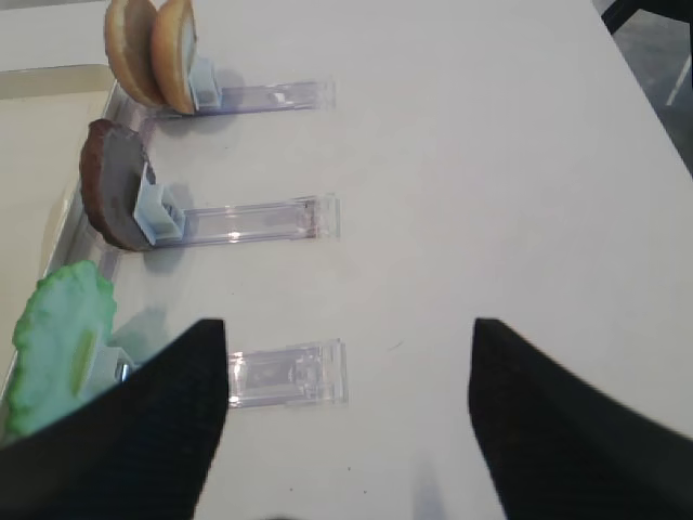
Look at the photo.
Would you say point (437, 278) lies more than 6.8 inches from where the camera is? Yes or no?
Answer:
Yes.
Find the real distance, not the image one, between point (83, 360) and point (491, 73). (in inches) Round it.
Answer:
16 inches.
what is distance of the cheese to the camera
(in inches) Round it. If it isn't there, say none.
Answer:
none
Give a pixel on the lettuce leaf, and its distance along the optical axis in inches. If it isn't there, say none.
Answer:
(60, 337), 11 inches
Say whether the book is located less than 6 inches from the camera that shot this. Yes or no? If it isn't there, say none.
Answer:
none
